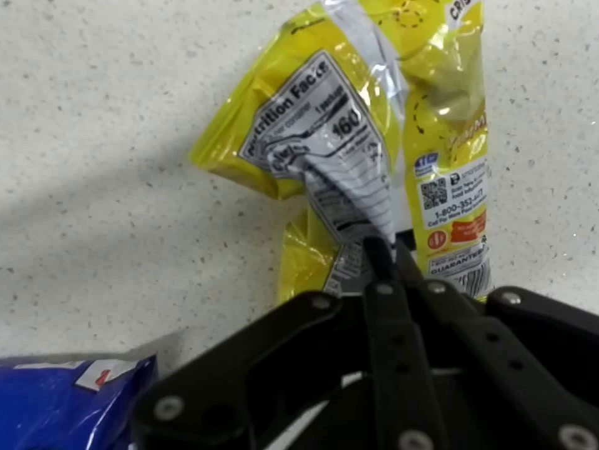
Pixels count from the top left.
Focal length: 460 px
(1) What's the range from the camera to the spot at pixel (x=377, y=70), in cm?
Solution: 14.0 centimeters.
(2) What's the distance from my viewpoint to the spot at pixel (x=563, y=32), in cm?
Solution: 19.8 centimeters.
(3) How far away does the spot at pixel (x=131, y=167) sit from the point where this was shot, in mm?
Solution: About 201 millimeters.
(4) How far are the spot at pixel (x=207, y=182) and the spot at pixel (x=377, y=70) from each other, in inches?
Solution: It comes to 3.8 inches.
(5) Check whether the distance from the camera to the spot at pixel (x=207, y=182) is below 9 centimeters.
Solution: No
